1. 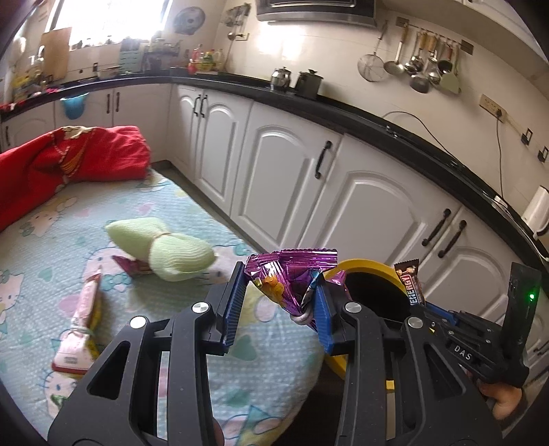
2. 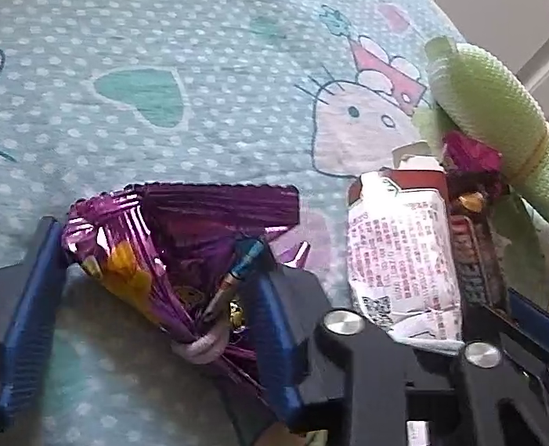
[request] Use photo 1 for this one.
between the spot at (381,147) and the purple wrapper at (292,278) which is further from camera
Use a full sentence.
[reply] Between the spot at (381,147) and the purple wrapper at (292,278), the one lying at greater depth is the spot at (381,147).
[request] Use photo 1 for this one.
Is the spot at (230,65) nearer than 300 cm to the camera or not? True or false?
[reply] true
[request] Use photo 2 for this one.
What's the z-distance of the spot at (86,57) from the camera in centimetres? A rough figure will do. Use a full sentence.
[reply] Along the camera's viewing axis, the spot at (86,57) is 14 cm out.
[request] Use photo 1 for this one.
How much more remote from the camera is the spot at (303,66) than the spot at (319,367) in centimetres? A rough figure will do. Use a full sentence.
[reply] The range offset of the spot at (303,66) beyond the spot at (319,367) is 87 cm.
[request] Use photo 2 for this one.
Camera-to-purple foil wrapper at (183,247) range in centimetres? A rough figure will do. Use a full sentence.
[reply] Along the camera's viewing axis, the purple foil wrapper at (183,247) is 11 cm out.
